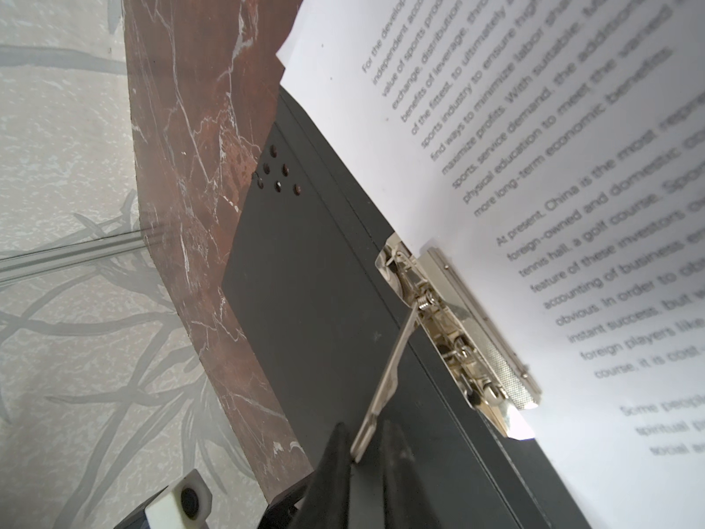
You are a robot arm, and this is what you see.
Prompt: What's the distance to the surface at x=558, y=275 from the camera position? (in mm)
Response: 97

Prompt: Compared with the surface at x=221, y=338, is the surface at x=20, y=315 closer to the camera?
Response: no

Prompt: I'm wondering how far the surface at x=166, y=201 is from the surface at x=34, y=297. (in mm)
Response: 403

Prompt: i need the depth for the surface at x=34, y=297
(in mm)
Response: 585

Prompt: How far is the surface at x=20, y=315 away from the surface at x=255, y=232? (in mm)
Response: 626

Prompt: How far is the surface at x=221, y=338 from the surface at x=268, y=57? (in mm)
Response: 359

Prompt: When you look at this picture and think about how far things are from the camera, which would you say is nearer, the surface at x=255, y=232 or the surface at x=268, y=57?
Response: surface at x=268, y=57

